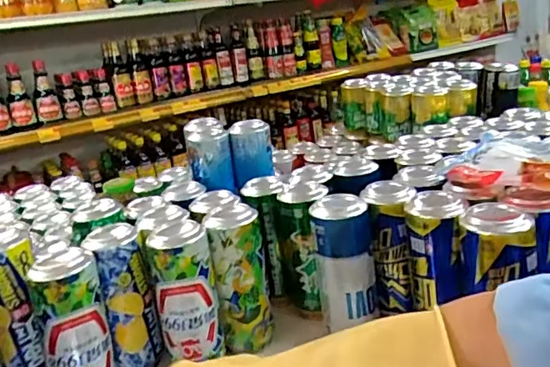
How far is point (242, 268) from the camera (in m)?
0.546
